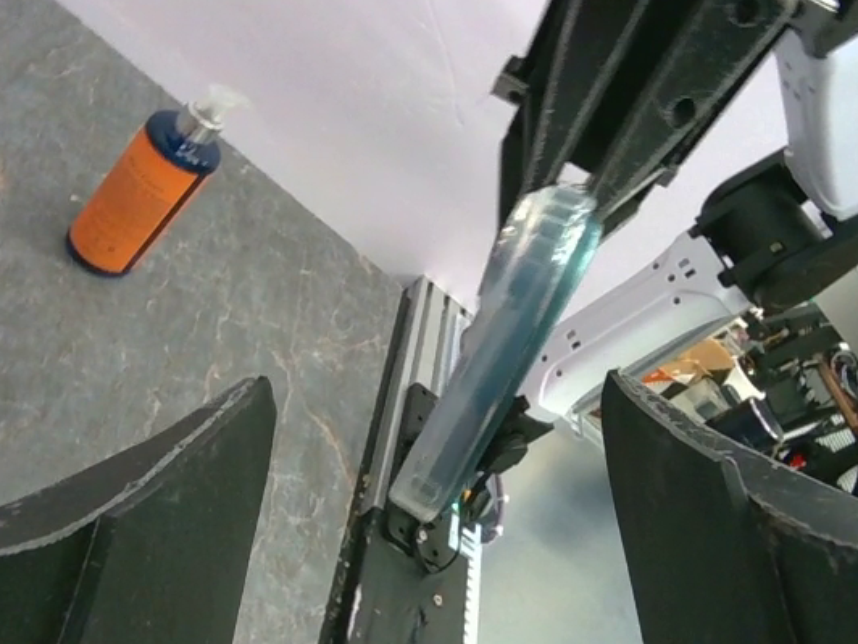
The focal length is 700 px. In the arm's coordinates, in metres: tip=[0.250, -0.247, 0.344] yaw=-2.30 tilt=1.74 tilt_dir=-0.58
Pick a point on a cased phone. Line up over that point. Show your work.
Cased phone: pixel (507, 342)
Where the gripper would land: (438, 390)
Error right in the image ≈ -0.003 m
Error up in the image ≈ -0.008 m (as if seen from straight overhead; perspective puts the point's pixel above the landing spot)
Image right, in the arm's axes = (cos(yaw), sin(yaw)) = (cos(-2.30), sin(-2.30)) = (-0.666, -0.746)
Image up, in the arm's axes = (-sin(yaw), cos(yaw)) = (0.746, -0.666)
Move = error right × image right + error up × image up = -0.003 × (-0.666, -0.746) + (-0.008) × (0.746, -0.666) = (-0.004, 0.008) m
Target = tip + move = (0.250, -0.247) + (-0.004, 0.008) = (0.246, -0.239) m
Distance to move = √((-0.004)² + 0.008²) = 0.009 m
Lined up before the move (within 0.02 m)? 0.009 < 0.02, so yes
